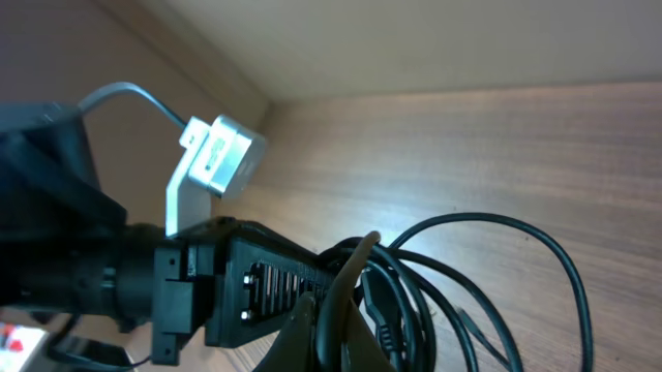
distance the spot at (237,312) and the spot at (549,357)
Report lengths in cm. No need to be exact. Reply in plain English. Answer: Roughly 34 centimeters.
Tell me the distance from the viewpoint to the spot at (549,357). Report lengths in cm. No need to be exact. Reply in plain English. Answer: Maybe 34 centimeters.
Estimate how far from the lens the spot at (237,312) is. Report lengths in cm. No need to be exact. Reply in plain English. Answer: Maybe 18 centimeters.
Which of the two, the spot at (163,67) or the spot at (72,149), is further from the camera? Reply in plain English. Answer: The spot at (163,67) is further away.
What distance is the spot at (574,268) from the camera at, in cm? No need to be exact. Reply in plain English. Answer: 36 centimeters from the camera.
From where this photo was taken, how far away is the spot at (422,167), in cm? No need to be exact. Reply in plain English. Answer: The camera is 56 centimeters from the spot at (422,167).
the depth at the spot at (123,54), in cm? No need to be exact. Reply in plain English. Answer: Close to 75 centimeters.
